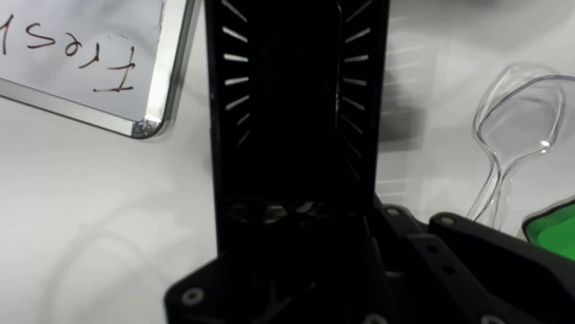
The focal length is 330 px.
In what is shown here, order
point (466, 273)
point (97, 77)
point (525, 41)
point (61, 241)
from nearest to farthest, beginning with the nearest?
point (466, 273)
point (525, 41)
point (97, 77)
point (61, 241)

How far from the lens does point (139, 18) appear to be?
0.22 meters

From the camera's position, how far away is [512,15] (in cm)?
20.8

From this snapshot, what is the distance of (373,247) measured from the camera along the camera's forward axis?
0.10 m

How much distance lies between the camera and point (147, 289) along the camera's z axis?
0.927ft

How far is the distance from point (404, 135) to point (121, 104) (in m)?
0.20

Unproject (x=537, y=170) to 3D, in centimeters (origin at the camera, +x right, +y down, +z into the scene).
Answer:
(17.7, 0.6, 23.3)

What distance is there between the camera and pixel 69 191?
26.2cm

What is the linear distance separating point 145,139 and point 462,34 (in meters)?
0.23

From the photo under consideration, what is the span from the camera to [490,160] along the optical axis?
23.3cm

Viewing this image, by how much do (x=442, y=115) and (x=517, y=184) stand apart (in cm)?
7.7

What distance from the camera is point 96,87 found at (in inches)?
9.26

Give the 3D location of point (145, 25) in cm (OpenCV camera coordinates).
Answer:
(-9.5, -9.2, 22.2)

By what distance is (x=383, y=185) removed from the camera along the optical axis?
0.799ft

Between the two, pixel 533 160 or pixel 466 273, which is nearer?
pixel 466 273

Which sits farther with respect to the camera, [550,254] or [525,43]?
[525,43]

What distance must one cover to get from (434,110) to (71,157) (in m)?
0.27
